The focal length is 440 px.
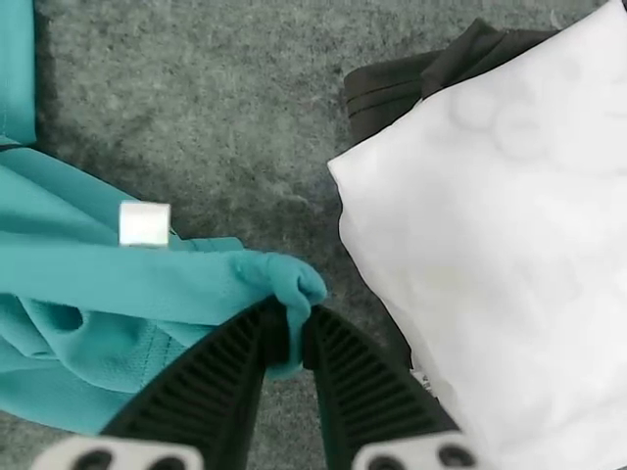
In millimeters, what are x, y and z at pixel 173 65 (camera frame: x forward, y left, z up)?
(198, 60, 74)

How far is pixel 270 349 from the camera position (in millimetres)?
120

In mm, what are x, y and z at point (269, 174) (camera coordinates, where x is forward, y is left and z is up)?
(199, 18, 25)

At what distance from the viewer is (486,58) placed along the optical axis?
19.6cm

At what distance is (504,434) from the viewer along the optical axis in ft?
0.549

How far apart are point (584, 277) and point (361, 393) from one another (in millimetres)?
130

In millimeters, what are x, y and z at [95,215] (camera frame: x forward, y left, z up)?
(172, 83, 6)

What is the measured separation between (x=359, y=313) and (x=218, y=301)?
0.079m

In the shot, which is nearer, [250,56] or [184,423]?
[184,423]

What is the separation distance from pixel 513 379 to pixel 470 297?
0.034 metres

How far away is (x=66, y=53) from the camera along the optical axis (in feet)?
0.634

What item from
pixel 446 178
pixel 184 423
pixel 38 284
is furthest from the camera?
pixel 446 178

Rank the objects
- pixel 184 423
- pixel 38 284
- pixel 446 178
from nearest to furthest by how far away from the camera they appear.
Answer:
pixel 184 423 → pixel 38 284 → pixel 446 178

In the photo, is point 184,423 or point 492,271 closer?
point 184,423

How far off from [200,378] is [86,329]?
0.240 feet

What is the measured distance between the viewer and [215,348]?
0.106 metres

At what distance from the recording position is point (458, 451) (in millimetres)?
76

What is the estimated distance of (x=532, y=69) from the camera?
0.177 m

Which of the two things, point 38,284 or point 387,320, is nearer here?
point 38,284

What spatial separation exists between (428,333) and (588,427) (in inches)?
2.88

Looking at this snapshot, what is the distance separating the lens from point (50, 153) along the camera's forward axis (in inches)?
7.48

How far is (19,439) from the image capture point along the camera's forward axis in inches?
7.12

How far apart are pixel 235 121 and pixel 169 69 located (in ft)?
0.121
